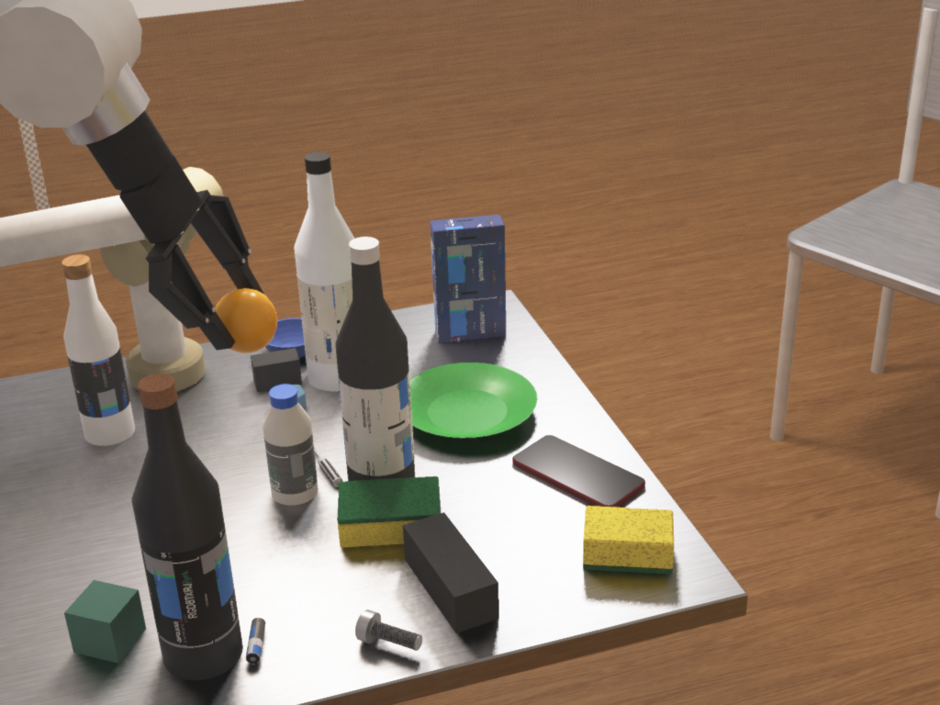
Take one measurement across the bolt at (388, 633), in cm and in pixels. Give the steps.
Actual size ≈ 6.6 cm
Edge pixels: (356, 622), (421, 644)
Apparent size = √((421 - 356)² + (644 - 622)²) = 69 px
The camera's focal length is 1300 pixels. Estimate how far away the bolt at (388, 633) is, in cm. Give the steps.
Depth = focal length × actual size / apparent size = 1300 × 6.6 / 69 = 124.3 cm
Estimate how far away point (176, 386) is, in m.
1.648
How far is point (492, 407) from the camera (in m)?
1.597
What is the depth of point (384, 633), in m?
1.229
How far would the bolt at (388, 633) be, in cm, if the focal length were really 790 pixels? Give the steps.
Depth = focal length × actual size / apparent size = 790 × 6.6 / 69 = 75.6 cm
